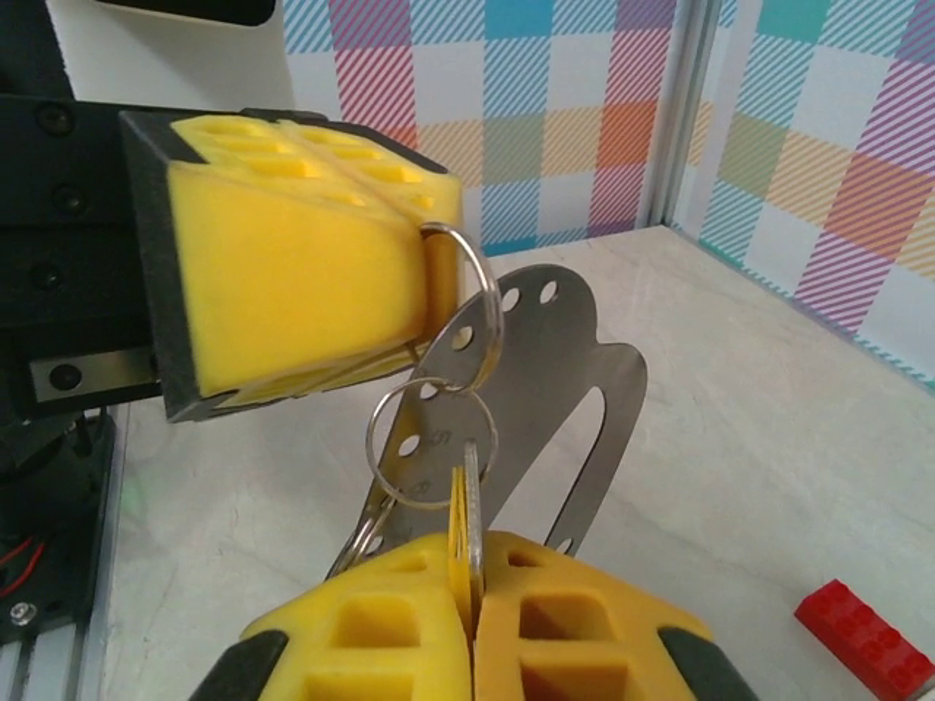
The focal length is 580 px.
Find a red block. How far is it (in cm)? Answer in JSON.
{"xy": [869, 631], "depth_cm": 33.8}
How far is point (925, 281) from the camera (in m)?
0.556
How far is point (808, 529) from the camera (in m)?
0.418
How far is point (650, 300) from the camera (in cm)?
67.1
